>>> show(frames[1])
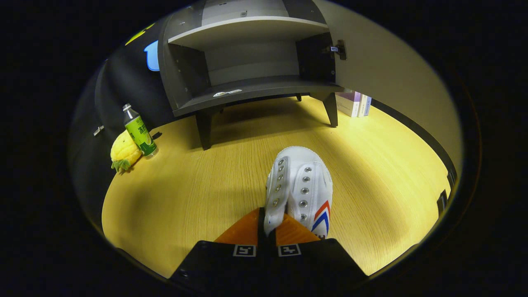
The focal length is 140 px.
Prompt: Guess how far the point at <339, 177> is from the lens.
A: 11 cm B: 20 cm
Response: B

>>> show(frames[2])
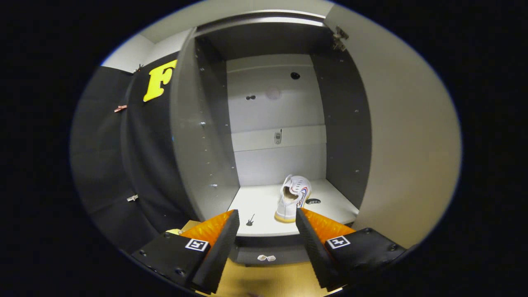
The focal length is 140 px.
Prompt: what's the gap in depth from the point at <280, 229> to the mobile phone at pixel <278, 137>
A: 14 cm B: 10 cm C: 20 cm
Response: C

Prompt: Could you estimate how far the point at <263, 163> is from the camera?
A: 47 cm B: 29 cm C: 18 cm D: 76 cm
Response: A

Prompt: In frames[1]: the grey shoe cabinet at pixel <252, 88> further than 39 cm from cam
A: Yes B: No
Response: B

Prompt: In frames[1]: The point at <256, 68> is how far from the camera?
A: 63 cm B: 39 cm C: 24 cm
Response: B

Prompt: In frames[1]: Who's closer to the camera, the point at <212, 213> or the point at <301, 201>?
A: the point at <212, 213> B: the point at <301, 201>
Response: B

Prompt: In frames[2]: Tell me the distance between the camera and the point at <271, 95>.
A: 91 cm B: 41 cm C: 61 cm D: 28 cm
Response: B

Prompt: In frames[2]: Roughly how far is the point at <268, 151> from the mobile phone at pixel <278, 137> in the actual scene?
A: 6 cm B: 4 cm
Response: A

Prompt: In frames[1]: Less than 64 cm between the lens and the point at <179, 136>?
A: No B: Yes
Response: B

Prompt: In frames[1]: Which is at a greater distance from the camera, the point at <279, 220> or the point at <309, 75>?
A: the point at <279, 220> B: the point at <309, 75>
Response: B

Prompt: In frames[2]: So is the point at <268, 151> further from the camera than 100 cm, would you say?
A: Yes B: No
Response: B

